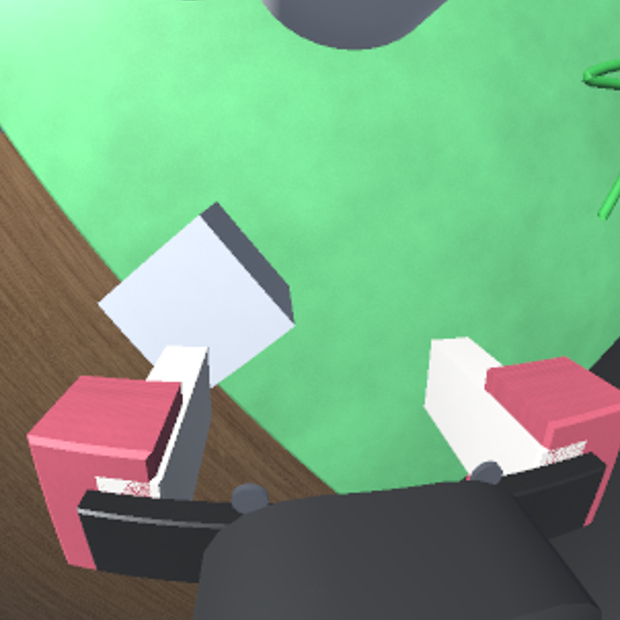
- Tell me how far into the scene the spot at pixel (167, 235) sits, measured from the camera.
- 0.181 metres
- camera to the block at (204, 296) distance pls
- 0.142 metres
- Depth order question: does the spot at pixel (489, 189) come after the spot at pixel (214, 407) going away from the camera? Answer yes or no.
- no
- I want to know how far the spot at pixel (212, 3) is from the camera.
- 0.149 metres
